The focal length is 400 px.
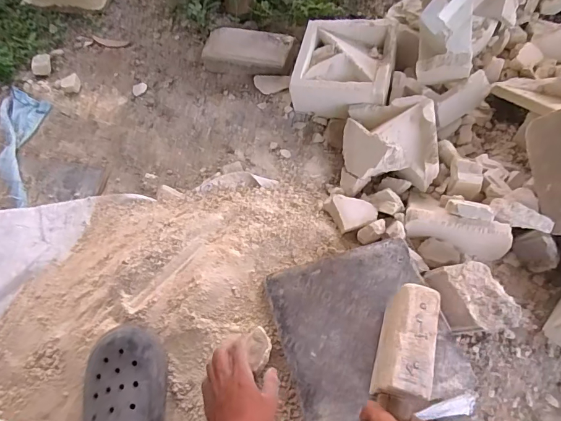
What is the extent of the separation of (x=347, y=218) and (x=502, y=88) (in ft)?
1.499

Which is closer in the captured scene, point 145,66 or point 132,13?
point 145,66

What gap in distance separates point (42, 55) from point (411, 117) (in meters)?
0.912

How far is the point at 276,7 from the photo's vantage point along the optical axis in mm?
1032

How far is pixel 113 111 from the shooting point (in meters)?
0.956

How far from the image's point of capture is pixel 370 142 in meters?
0.749

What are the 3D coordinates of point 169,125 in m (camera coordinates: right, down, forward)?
(-0.255, -0.194, 0.918)

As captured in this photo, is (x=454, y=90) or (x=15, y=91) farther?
(x=15, y=91)

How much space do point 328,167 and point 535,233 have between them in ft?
1.256

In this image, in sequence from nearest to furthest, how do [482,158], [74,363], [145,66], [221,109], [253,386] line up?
[253,386], [74,363], [482,158], [221,109], [145,66]

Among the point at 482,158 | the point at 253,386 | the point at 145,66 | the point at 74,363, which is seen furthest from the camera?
the point at 145,66

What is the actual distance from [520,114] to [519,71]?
4.38 inches

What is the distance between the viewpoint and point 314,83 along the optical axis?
820 millimetres

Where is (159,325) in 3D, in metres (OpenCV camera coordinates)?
(-0.188, 0.178, 0.621)

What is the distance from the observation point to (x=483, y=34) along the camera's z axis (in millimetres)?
884

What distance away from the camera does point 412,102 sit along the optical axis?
76.9cm

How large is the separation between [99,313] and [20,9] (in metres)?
0.998

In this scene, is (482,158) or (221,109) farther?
(221,109)

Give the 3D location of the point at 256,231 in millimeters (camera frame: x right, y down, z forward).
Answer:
(-41, 37, 693)

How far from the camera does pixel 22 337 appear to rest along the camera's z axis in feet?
2.183

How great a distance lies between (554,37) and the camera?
2.949 feet

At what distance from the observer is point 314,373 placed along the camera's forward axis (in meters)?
0.575

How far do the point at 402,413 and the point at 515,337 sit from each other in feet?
0.980
